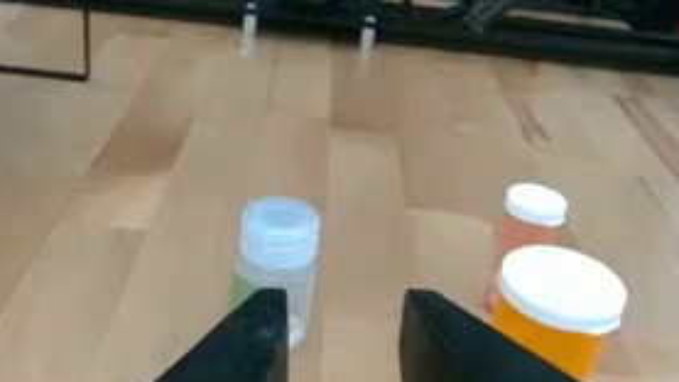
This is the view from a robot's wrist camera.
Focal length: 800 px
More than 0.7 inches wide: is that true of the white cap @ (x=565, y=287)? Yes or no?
Yes.
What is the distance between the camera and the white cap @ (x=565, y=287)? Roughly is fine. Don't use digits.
Eleven inches.
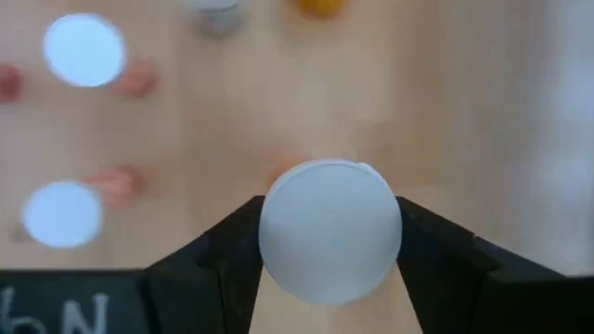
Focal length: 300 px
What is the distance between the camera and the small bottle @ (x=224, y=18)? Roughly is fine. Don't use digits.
Seven inches.
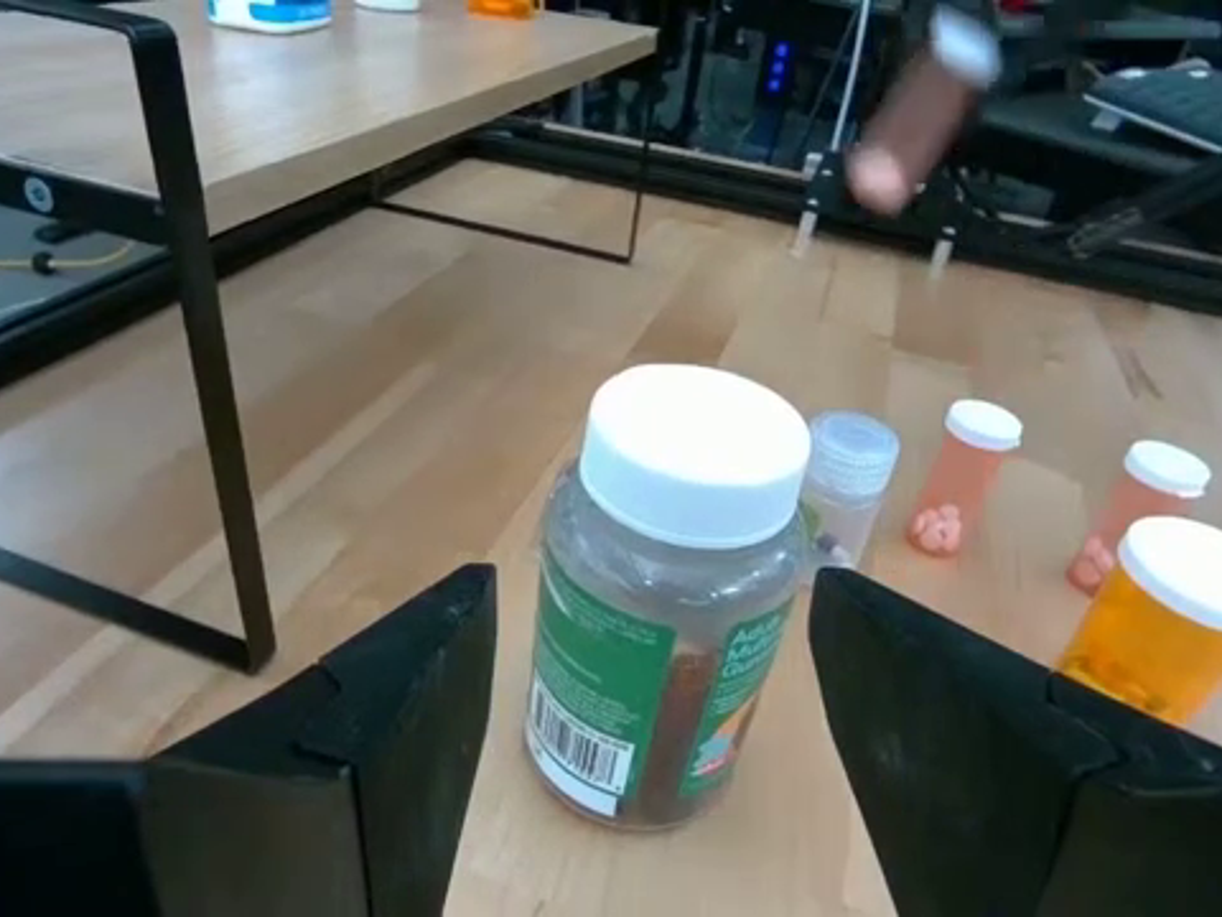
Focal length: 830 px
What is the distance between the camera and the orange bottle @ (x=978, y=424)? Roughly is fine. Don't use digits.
Twelve inches.
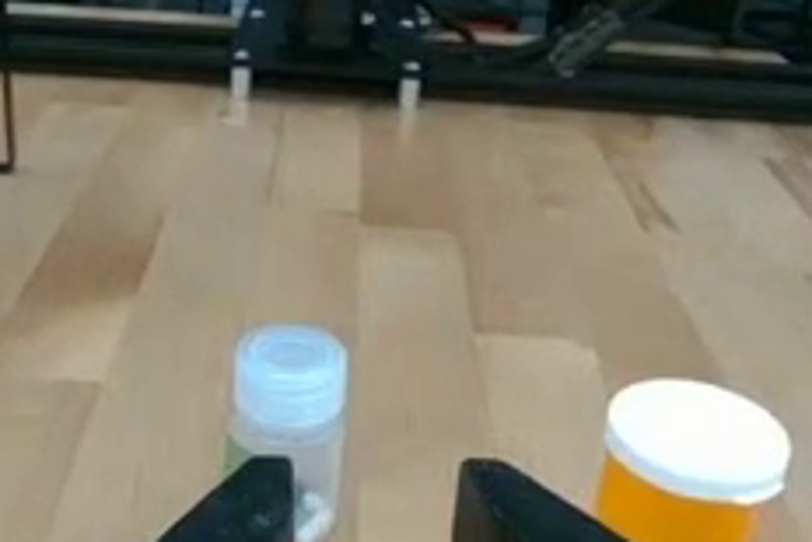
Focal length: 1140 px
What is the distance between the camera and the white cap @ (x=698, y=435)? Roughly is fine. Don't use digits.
Eleven inches.
